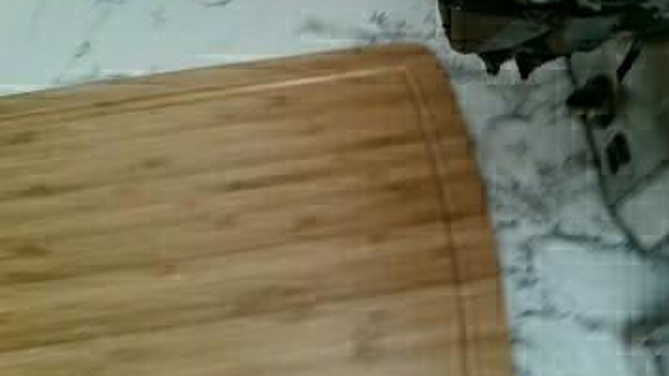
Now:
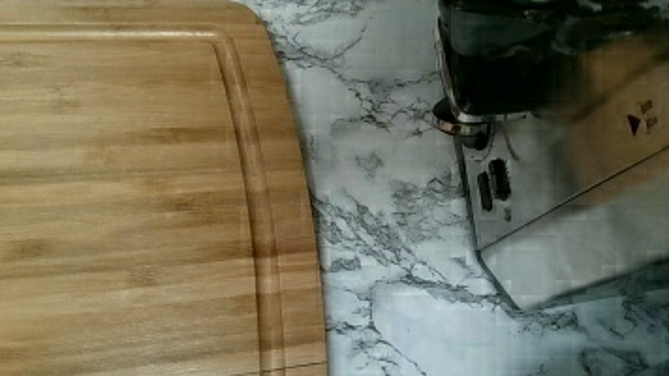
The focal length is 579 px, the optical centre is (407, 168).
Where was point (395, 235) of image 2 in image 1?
[543, 202]
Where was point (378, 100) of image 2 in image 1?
[520, 100]
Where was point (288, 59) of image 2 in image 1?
[451, 78]
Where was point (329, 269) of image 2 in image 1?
[496, 229]
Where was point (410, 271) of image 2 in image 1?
[557, 227]
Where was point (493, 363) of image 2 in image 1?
[629, 293]
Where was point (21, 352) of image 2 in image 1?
[309, 286]
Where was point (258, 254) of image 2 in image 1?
[448, 219]
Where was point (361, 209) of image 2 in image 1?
[515, 184]
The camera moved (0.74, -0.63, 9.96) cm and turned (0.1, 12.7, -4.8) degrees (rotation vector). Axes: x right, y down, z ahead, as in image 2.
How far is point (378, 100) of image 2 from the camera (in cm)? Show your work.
Match in image 1: (520, 100)
Lens distortion: small
Without the rotation = (520, 100) rotated by (-0.1, -12.7, 4.8) degrees = (396, 106)
Disparity in x = 396 - 378 = 18 px
Pixels from centre = 396 - 407 = -11 px
Depth = (focal length · move right - pixels from centre · move ahead) / disparity = (579 · 0.74 - (-11) · 9.96) / 18 = (428.46 - (-109.56)) / 18 = 538.02 / 18 = 29.9 cm
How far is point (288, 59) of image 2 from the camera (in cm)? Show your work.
Match in image 1: (451, 78)
Lens distortion: small
Without the rotation = (451, 78) rotated by (-0.1, -12.7, 4.8) degrees = (330, 77)
Disparity in x = 330 - 288 = 42 px
Pixels from centre = 330 - 407 = -77 px
Depth = (focal length · move right - pixels from centre · move ahead) / disparity = (579 · 0.74 - (-77) · 9.96) / 42 = (428.46 - (-766.92)) / 42 = 1195.38 / 42 = 28.5 cm
